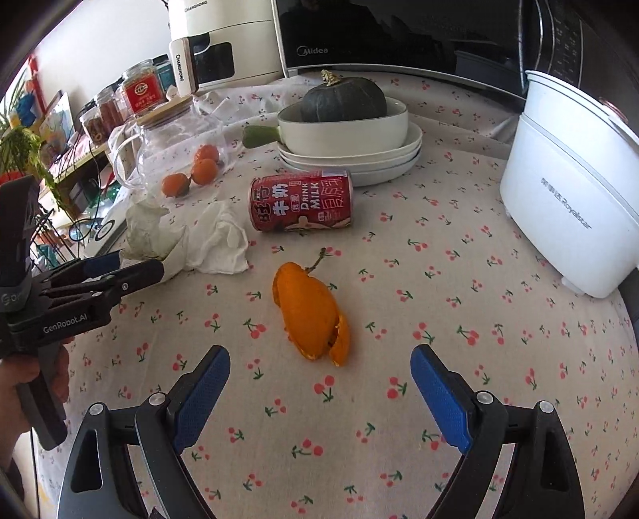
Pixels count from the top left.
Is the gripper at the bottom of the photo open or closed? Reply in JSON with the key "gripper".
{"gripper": "open"}

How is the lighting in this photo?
The scene is lit well enough to see the objects clearly, with brighter light coming from the left.

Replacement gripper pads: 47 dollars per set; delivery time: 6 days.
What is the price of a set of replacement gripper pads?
47 dollars

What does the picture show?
An open gripper faces a cloth-covered surface holding an orange item, a drink can, stacked bowls, a glass jug and kitchen appliances, while a hand holds another gripper on the left.

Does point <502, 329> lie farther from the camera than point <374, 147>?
No

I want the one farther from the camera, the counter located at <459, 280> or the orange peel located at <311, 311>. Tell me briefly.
The counter.

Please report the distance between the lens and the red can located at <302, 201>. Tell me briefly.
Looks like 186 mm.

